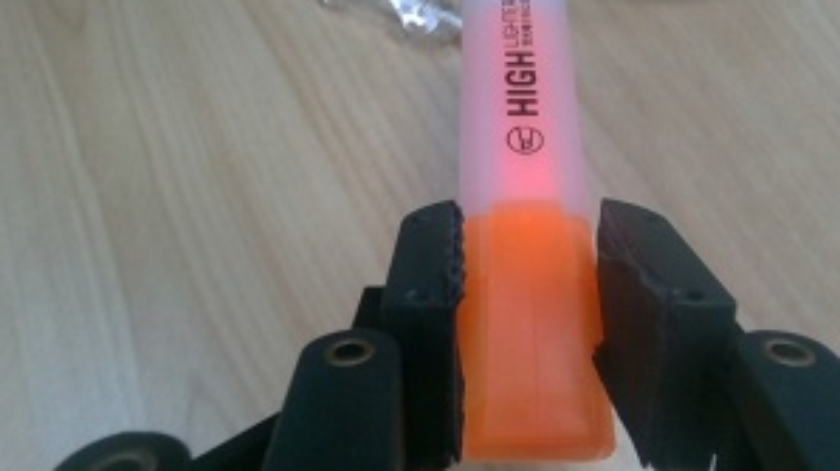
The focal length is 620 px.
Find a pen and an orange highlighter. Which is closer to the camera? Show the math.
Pen: pixel (424, 15), depth ≈ 20.0 cm
Orange highlighter: pixel (536, 404), depth ≈ 7.6 cm
Comparison: 7.6 < 20.0
Closer to the camera: orange highlighter
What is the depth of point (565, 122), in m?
0.107
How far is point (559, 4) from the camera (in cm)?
13.4
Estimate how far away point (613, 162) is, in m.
0.178
